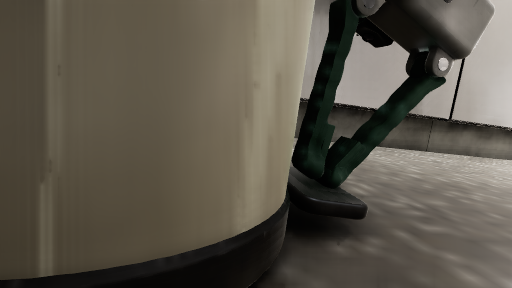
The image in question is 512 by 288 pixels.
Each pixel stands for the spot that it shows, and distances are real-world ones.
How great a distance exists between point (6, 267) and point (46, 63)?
0.050 meters

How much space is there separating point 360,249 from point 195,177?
0.126 meters

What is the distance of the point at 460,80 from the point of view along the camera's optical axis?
0.755 metres

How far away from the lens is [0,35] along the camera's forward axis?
6.4 cm

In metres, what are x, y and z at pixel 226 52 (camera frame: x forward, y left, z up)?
(0.093, 0.009, 0.028)

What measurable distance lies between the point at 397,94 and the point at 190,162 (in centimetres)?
19.7

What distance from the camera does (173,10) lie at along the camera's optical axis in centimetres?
7.9

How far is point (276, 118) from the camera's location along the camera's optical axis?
12.2 centimetres

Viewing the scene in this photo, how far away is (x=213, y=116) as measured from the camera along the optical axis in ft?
0.308

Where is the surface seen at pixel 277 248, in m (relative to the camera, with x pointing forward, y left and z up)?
(0.147, -0.011, -0.051)

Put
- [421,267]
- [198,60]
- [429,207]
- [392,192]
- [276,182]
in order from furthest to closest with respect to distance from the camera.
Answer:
1. [392,192]
2. [429,207]
3. [421,267]
4. [276,182]
5. [198,60]

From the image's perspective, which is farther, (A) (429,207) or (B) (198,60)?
(A) (429,207)

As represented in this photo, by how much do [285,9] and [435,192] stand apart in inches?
12.90

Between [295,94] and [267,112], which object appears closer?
[267,112]

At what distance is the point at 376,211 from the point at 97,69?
23.8cm

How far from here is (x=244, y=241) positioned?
114mm

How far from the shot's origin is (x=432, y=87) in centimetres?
22.4

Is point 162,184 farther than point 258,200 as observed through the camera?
No

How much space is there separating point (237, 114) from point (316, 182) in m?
0.140

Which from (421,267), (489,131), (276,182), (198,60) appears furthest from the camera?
(489,131)

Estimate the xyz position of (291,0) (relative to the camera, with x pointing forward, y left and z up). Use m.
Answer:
(0.114, -0.014, 0.055)

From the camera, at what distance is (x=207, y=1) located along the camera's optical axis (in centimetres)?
8.5

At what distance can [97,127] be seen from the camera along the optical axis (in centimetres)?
7.5
